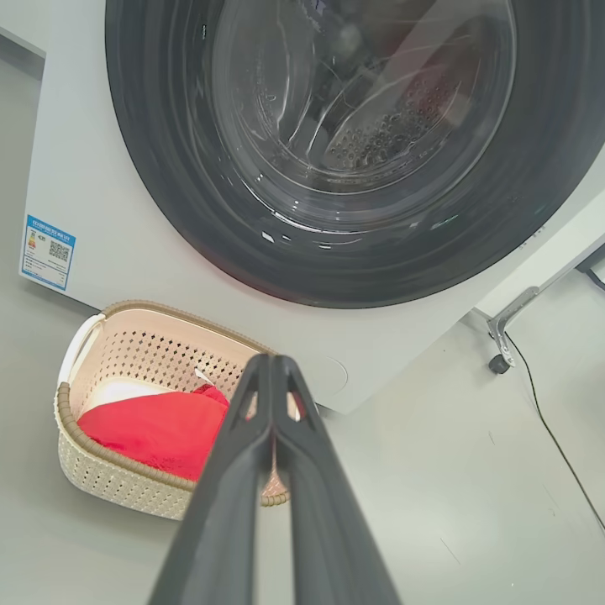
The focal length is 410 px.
Width-wise, the blue sticker at pixel (47, 242) comes in at 6.7 cm.
distance from the blue sticker at pixel (47, 242) to the basket at pixel (140, 347) is roughly 18.4 cm
The scene depth at the basket at pixel (140, 347) is 52.9 cm.
The scene depth at the blue sticker at pixel (47, 242) is 53.1 cm.
